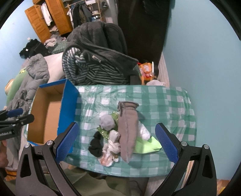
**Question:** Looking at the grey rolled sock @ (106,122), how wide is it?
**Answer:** 2.0in

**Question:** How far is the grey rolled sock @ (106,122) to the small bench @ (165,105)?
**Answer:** 10.2in

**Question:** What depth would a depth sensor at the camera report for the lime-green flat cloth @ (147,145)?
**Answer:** 11.3in

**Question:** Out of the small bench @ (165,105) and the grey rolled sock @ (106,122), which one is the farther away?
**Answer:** the small bench

